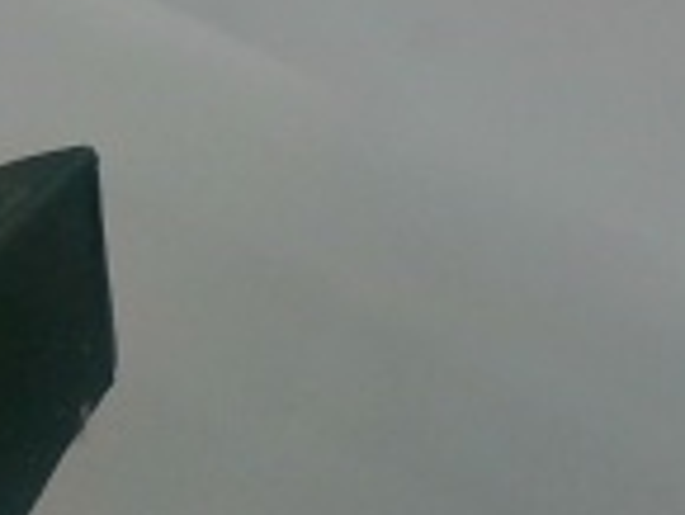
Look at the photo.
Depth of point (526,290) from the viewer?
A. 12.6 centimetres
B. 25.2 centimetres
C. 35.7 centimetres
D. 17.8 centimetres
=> B
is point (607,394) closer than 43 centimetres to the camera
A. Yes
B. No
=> A
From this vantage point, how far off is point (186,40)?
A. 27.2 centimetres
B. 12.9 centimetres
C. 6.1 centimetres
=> A
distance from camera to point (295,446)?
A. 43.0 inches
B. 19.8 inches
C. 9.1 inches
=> C
